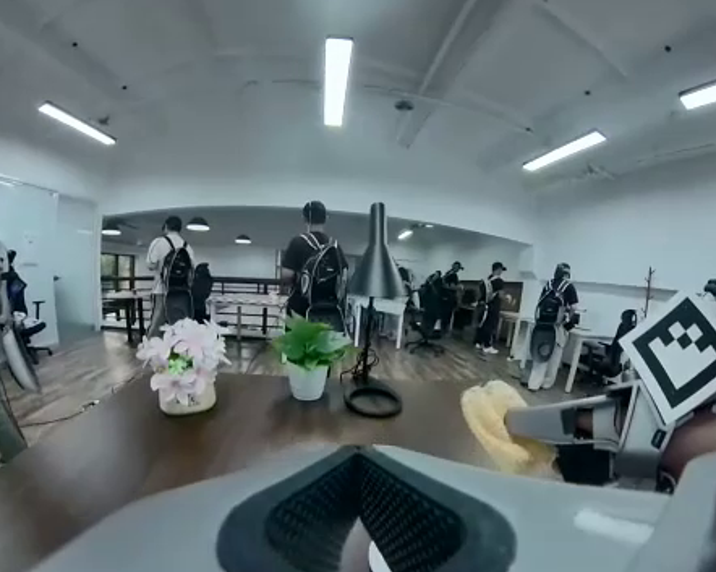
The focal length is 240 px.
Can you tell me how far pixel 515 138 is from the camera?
302.2cm

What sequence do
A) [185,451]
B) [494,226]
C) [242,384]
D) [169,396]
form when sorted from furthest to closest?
[494,226]
[242,384]
[169,396]
[185,451]

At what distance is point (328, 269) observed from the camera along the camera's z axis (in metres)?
1.769

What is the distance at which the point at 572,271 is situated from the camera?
3209mm

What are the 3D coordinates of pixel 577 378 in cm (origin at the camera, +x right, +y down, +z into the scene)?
(299.2, 112.6, 250.9)

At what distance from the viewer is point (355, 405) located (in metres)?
0.504

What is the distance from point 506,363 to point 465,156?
11.248 feet

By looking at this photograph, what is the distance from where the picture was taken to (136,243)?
3.768 meters

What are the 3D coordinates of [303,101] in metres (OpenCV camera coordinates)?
(-0.704, -2.522, 2.966)

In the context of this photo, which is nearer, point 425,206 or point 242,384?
point 242,384

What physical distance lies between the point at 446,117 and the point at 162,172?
14.090 ft

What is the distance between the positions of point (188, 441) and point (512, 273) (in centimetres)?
531.7

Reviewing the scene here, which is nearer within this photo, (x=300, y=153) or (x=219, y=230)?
(x=300, y=153)

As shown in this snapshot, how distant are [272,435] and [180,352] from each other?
0.735 feet

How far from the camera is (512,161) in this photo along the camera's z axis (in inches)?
140.07

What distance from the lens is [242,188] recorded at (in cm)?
348.4

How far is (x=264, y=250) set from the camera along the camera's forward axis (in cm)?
428.2

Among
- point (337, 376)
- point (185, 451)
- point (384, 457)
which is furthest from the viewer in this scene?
point (337, 376)

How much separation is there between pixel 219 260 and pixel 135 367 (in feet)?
8.293

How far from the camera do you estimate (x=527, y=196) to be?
13.360 feet

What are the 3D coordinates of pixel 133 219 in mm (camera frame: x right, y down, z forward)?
(-4108, -1397, 3596)

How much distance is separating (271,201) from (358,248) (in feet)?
6.090
